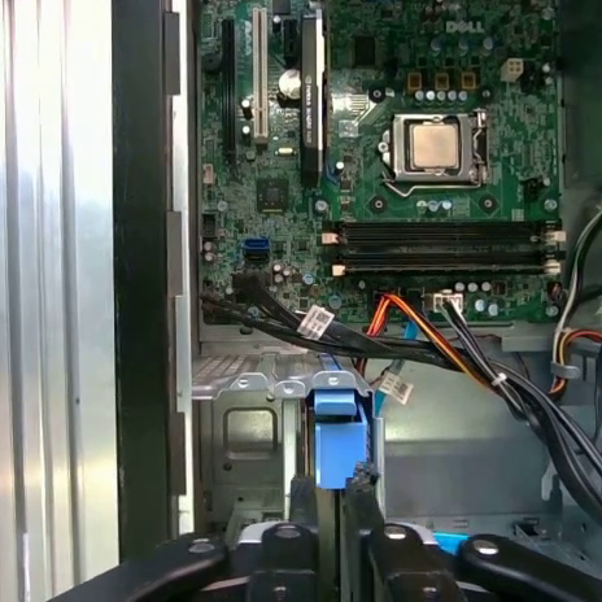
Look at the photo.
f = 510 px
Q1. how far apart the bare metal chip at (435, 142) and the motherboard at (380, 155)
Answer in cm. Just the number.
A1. 4

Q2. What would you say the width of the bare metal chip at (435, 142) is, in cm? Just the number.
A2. 3

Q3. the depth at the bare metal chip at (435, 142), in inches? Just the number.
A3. 14

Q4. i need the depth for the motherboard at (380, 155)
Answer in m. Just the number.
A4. 0.35

